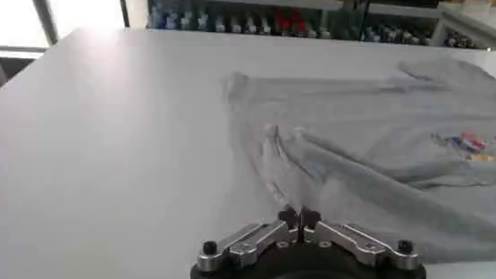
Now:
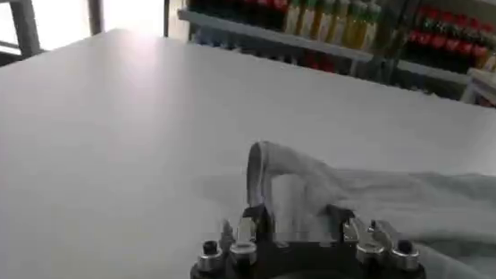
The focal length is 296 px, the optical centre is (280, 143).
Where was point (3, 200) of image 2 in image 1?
[47, 235]
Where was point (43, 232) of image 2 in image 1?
[92, 257]
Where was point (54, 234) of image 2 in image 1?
[101, 257]
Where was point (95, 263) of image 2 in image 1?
[144, 274]
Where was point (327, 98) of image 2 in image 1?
[306, 69]
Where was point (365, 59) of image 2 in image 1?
[335, 7]
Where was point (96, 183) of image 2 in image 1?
[119, 203]
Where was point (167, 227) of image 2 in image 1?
[193, 231]
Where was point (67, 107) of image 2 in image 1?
[65, 131]
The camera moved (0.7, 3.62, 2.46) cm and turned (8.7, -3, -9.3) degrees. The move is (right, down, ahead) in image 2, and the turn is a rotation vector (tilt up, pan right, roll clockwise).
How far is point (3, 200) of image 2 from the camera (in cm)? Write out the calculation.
Match in image 1: (47, 235)
Lens distortion: small
Without the rotation = (47, 235) rotated by (-8.7, 3, 9.3) degrees = (45, 243)
Disparity in y = 243 - 200 = 43 px
Pixels from centre = 243 - 143 = 100 px
Depth = (focal length * move down - pixels from centre * move ahead) / disparity = (296 * 3.62 - 100 * 2.46) / 43 = (1071.52 - 246) / 43 = 825.52 / 43 = 19.2 cm
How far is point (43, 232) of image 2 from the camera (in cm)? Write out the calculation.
Match in image 1: (92, 257)
Lens distortion: small
Without the rotation = (92, 257) rotated by (-8.7, 3, 9.3) degrees = (82, 274)
Disparity in y = 274 - 232 = 42 px
Pixels from centre = 274 - 143 = 131 px
Depth = (focal length * move down - pixels from centre * move ahead) / disparity = (296 * 3.62 - 131 * 2.46) / 42 = (1071.52 - 322.26) / 42 = 749.26 / 42 = 17.8 cm
